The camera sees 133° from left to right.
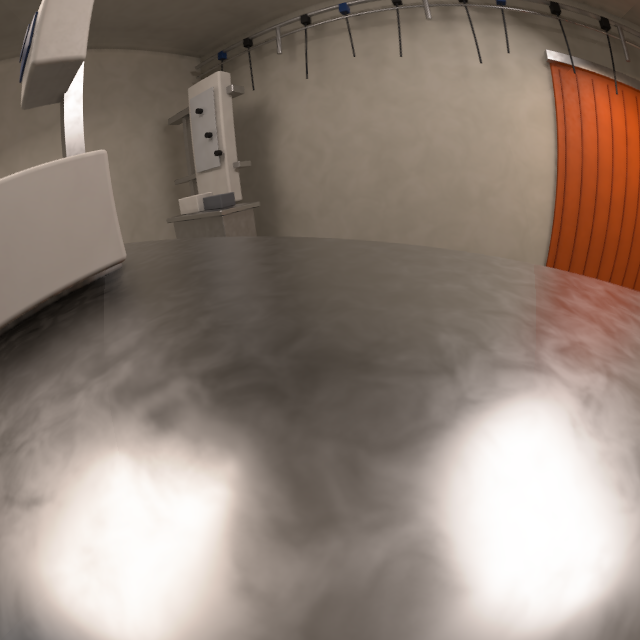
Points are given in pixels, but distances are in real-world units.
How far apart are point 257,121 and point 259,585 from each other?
4.251 metres

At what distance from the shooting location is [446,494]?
0.123 metres

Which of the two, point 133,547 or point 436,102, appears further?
point 436,102

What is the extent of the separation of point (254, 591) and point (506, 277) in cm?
50.8

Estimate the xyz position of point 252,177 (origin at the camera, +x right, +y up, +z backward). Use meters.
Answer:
(-0.986, 2.082, -3.574)

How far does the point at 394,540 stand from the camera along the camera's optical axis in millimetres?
105

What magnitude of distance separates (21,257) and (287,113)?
11.908ft

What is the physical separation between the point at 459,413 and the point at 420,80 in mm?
3325

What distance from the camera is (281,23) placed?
6.317 ft

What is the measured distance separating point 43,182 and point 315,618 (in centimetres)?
68.9

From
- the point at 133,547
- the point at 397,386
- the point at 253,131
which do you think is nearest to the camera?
the point at 133,547

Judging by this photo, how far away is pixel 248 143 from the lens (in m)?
3.318

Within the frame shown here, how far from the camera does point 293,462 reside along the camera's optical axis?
6.08 inches

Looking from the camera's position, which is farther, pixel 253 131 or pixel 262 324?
pixel 253 131

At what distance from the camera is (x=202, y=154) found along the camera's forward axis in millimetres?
2605

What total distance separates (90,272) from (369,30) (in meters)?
3.653

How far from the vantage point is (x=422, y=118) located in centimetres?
223.2

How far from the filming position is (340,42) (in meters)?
2.064

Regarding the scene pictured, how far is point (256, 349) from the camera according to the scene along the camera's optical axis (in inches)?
10.50

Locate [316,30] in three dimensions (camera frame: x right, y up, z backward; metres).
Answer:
(-0.043, 3.591, -2.054)

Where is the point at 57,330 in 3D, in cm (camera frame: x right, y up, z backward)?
(-48.8, -2.0, -34.7)

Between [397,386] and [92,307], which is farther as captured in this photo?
[92,307]

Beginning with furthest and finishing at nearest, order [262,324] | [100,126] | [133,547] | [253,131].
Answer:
[253,131], [100,126], [262,324], [133,547]
